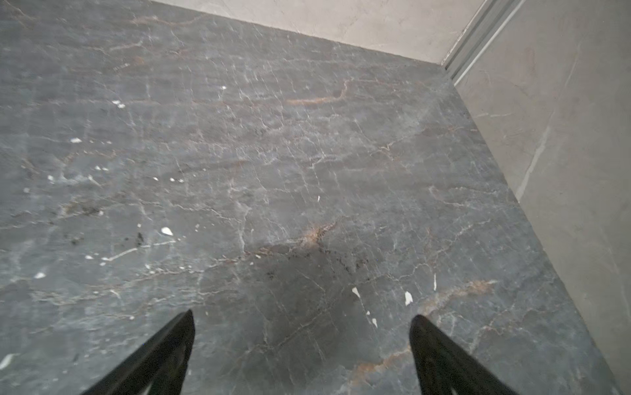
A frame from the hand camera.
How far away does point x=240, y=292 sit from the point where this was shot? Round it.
17 centimeters

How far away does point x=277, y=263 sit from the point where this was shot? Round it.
19 centimeters

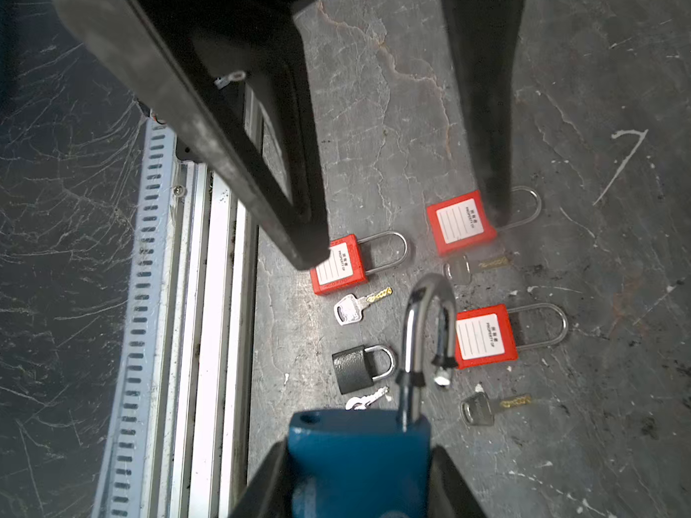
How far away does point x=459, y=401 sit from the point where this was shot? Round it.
26 centimeters

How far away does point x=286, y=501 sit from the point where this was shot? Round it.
9 centimeters

